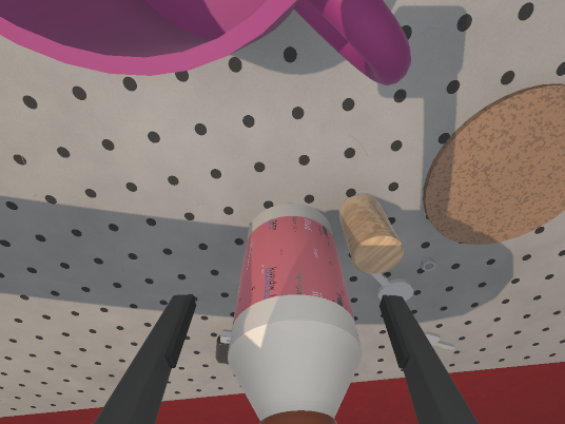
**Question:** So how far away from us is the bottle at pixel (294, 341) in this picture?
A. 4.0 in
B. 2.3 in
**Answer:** A. 4.0 in

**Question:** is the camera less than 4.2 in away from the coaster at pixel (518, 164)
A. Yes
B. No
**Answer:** B. No

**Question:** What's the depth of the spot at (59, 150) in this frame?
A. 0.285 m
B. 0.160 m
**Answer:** B. 0.160 m

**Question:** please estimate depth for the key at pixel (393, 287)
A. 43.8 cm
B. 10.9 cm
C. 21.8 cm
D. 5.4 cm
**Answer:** C. 21.8 cm

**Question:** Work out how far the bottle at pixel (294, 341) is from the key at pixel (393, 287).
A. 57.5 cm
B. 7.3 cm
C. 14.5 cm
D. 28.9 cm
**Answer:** C. 14.5 cm

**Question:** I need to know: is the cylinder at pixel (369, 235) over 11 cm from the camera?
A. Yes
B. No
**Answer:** A. Yes

